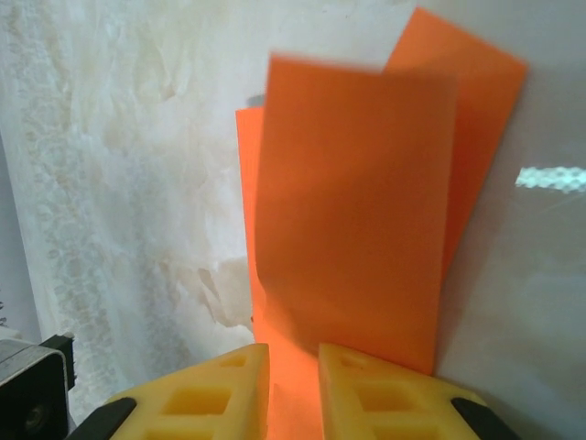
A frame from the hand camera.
Which of pixel x=388, y=305 and pixel x=124, y=122 is at the front, depth-wise? Use a full sentence.
Measured from the camera, the closer of pixel x=388, y=305 and pixel x=124, y=122 is pixel x=388, y=305.
How far away from the viewer does pixel x=9, y=366 sit? Use a full sentence.
Measured from the camera, pixel x=9, y=366 is 11 cm away.
Report the depth value at pixel x=320, y=384. Use a full sentence.
The z-distance from the camera to pixel x=320, y=384 is 9 cm.
In this image, which is closer: pixel x=274, y=304 or pixel x=203, y=350? Use a full sentence.
Comparing how far pixel x=274, y=304 and pixel x=203, y=350 are from the camera, the nearer is pixel x=274, y=304.
What's the camera's distance to pixel x=469, y=117? Use a full sentence.
From the lens, pixel x=469, y=117 is about 6 cm away.
Next, the distance between pixel x=124, y=122 and pixel x=274, y=304. Use a full sentence.
Measured point to point, pixel x=124, y=122 and pixel x=274, y=304 are 12 cm apart.
